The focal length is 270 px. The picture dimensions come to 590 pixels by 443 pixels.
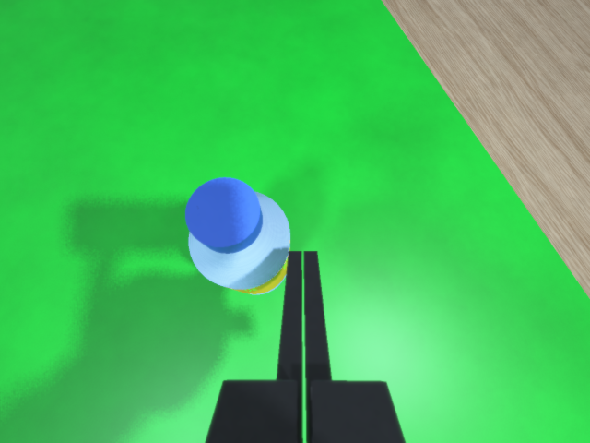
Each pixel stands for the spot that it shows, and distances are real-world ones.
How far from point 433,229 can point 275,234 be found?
18.2cm

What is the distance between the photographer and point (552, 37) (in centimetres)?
139.7

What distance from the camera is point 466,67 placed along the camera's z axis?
1317 mm

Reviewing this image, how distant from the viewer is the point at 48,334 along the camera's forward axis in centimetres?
21.3

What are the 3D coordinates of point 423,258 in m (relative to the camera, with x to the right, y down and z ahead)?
(0.116, 0.034, 0.241)

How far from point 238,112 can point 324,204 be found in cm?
13.6

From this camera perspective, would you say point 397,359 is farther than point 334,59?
No

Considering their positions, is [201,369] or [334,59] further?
[334,59]

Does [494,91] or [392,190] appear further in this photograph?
[494,91]

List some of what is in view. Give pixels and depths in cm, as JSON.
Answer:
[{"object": "bottle", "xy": [233, 230], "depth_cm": 10.5}]

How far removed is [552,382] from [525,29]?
1938 millimetres

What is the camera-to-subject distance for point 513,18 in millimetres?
1430

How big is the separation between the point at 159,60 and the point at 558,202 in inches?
58.72

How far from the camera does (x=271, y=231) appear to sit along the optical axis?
5.15 inches

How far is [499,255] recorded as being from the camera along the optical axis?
0.24 meters

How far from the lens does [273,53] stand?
308mm

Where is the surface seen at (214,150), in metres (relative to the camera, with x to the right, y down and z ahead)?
(-0.081, -0.071, 0.268)

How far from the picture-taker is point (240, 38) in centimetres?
31.4
